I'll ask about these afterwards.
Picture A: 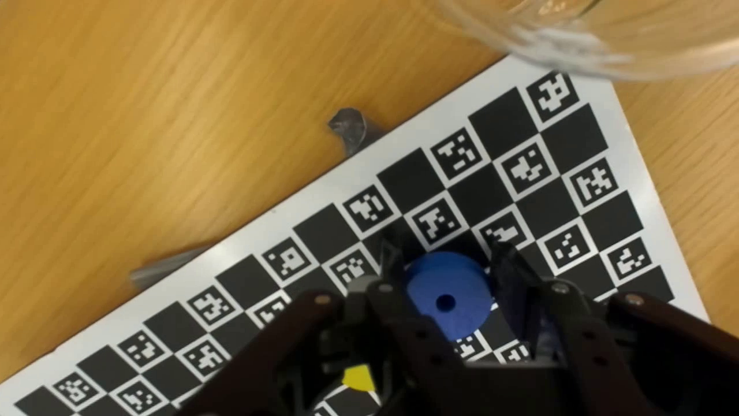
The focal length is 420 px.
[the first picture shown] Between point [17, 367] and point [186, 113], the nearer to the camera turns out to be point [186, 113].
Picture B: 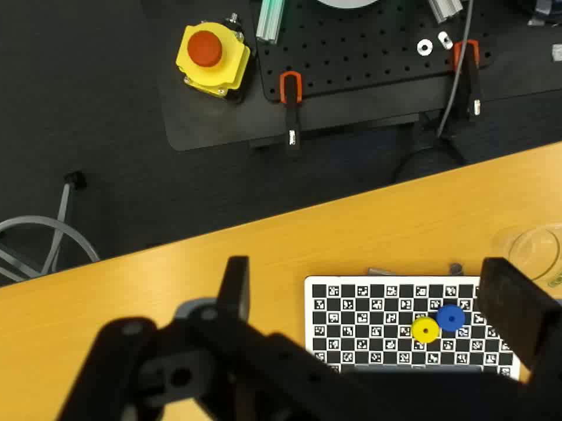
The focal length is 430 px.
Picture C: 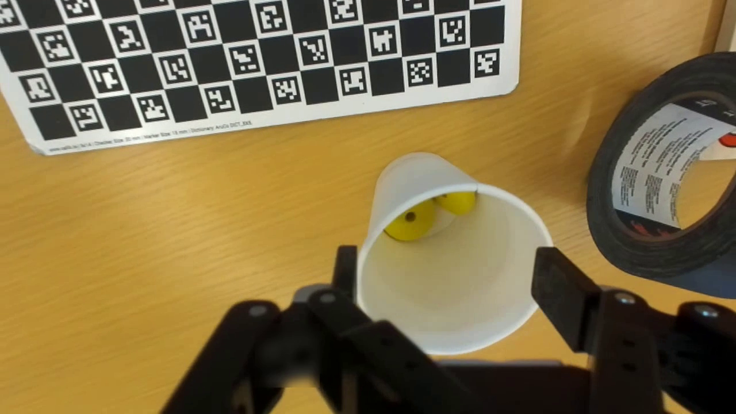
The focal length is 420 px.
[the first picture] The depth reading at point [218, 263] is 0.177 meters.
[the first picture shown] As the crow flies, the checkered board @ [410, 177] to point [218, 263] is 0.087 meters.
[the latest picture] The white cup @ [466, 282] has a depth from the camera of 0.241 meters.
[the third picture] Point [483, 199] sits 0.263 meters from the camera.
